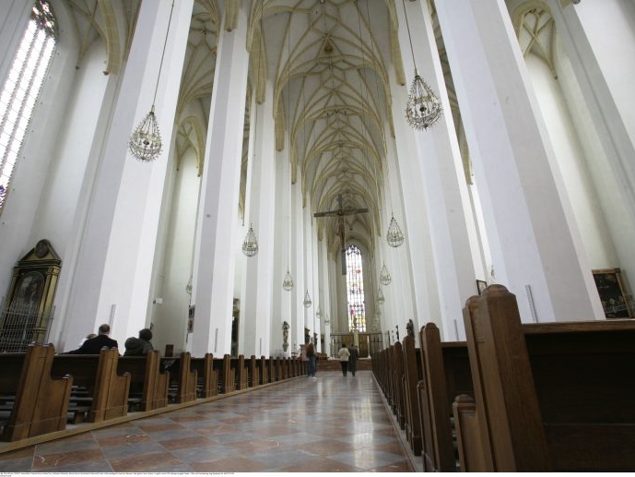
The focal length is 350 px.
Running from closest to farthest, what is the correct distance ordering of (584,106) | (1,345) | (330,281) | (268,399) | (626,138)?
(268,399) < (626,138) < (1,345) < (584,106) < (330,281)

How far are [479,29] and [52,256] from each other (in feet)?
38.3

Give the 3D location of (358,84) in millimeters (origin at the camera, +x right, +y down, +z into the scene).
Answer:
(1945, -7270, 16596)

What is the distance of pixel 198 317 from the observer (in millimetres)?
7426

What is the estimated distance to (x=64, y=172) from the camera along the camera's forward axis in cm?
1126

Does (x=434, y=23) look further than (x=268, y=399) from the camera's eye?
Yes

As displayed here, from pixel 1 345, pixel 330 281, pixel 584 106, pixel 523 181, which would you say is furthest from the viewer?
pixel 330 281

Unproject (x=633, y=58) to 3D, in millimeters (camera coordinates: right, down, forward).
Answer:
(6356, -3616, 7154)

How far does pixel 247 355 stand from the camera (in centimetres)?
1083

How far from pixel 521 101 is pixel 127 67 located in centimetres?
641

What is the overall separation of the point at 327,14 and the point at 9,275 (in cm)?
1384

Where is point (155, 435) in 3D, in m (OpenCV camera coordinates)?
(-1.34, 1.62, 2.87)

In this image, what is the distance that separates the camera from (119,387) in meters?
3.55

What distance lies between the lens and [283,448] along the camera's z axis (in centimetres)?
240

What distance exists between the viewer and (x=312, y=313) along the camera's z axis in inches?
790

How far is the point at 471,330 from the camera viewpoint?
1098 mm

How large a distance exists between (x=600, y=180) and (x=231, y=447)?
1287 centimetres

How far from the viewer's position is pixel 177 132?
15695mm

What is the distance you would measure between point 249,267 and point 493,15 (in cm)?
930

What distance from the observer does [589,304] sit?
11.1 ft

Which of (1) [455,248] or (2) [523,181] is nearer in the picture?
(2) [523,181]

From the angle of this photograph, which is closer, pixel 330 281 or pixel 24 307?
pixel 24 307

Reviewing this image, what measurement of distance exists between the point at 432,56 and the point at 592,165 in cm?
715
